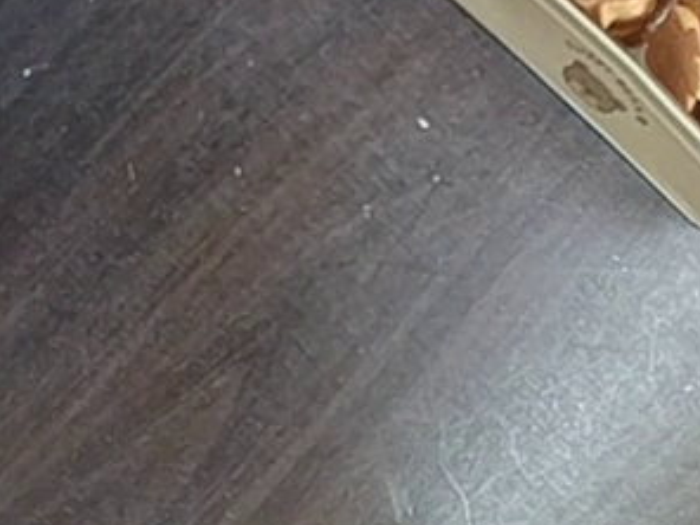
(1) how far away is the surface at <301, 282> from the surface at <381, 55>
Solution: 9.1 centimetres
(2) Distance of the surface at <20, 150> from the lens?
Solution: 28.0 centimetres
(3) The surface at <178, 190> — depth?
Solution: 28.7 centimetres
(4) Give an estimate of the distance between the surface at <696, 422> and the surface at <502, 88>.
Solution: 16.0 centimetres
